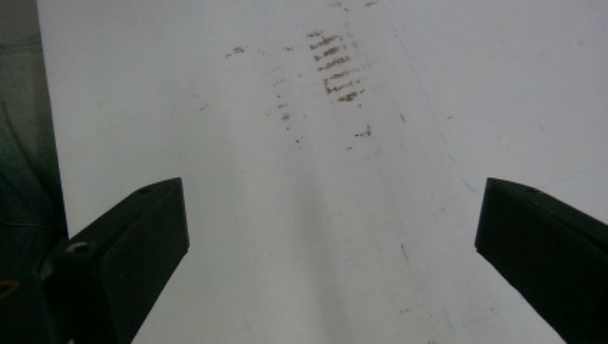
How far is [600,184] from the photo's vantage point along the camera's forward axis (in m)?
0.243

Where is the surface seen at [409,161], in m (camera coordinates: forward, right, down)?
(0.247, 0.084, -0.008)

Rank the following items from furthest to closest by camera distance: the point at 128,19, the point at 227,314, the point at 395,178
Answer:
1. the point at 128,19
2. the point at 395,178
3. the point at 227,314

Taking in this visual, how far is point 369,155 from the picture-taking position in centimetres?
24.8

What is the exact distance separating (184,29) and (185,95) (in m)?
0.064

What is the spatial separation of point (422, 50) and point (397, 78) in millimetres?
35

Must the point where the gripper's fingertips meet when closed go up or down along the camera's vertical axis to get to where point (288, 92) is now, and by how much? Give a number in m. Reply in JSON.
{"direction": "up", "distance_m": 0.073}

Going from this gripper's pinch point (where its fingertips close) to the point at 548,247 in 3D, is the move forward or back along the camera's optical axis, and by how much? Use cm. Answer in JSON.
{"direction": "back", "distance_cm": 4.1}

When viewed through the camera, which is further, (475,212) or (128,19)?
(128,19)

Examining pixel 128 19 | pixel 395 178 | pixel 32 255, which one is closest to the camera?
pixel 395 178

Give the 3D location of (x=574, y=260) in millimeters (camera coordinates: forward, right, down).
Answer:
(66, 58, 19)

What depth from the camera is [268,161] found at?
0.810 feet

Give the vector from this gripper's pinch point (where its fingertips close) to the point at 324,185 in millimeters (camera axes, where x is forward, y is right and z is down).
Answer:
(130, 8, 4)

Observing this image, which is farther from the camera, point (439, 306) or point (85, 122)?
point (85, 122)

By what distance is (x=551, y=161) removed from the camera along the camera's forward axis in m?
0.247

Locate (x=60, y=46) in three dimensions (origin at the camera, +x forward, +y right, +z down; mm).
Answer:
(270, -212, -109)

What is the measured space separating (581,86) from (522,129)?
0.068 metres

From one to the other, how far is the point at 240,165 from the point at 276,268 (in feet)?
0.274

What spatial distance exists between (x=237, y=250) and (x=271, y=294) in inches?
1.60

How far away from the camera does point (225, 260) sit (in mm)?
230

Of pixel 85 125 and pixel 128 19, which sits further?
pixel 128 19

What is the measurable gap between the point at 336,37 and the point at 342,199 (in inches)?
5.61

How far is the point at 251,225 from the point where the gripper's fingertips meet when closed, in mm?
137

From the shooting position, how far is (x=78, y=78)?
26.4 centimetres

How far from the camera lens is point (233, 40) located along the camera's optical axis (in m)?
0.272

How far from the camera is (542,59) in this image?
26.8 cm

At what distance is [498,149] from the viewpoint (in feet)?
0.818
